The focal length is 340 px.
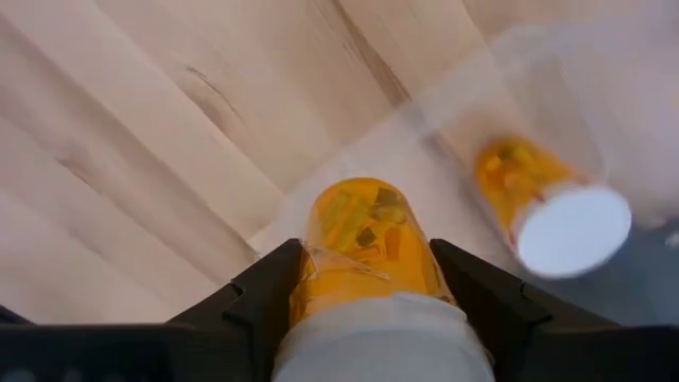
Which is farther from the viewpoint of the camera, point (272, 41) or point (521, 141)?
point (521, 141)

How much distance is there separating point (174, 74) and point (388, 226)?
14.9 cm

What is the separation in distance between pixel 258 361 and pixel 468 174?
178mm

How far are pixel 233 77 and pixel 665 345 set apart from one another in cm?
18.6

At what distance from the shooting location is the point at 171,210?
22.1 centimetres

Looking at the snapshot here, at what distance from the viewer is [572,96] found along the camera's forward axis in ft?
0.606

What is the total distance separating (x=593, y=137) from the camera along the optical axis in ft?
0.644

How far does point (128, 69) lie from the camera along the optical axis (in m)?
0.178

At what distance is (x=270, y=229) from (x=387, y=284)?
16.6 centimetres

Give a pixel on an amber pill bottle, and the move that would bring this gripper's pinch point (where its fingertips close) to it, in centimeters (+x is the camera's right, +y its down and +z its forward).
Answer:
[365, 229], offset (-0.3, -0.9, -1.5)

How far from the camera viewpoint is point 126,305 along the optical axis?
26.5cm

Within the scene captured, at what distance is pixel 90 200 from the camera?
217 millimetres

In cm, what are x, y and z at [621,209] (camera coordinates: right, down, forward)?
(11.5, 0.7, 13.7)

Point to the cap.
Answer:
(384, 345)

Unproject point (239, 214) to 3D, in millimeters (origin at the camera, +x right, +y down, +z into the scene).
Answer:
(-63, 14, 223)

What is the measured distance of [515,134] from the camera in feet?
0.642

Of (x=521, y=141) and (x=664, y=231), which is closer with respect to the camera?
(x=521, y=141)

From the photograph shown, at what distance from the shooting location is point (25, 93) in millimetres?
184

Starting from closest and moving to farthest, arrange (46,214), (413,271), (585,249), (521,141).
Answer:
(413,271) < (585,249) < (521,141) < (46,214)
